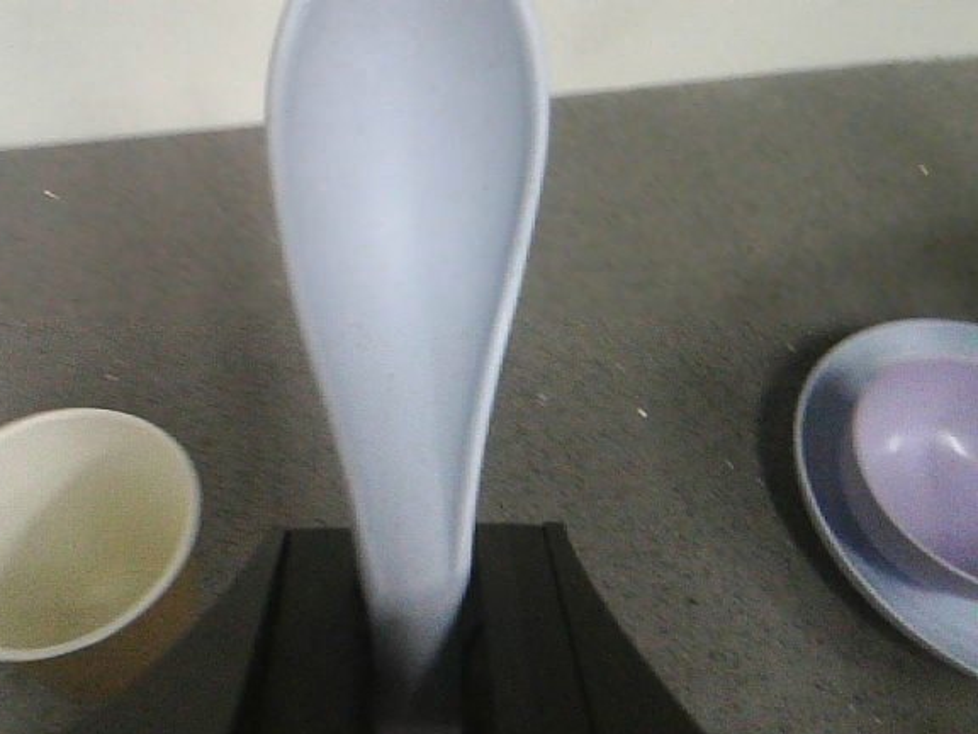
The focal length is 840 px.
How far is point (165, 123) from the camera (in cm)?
58.2
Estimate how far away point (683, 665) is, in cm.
39.8
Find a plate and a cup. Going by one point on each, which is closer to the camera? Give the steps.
Plate: at (934, 615), depth ≈ 41.1 cm
Cup: at (51, 539), depth ≈ 33.5 cm
Compare the depths: 33.5 < 41.1
Closer: cup
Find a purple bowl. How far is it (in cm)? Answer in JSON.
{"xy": [912, 491], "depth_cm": 44.4}
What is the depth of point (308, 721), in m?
0.079
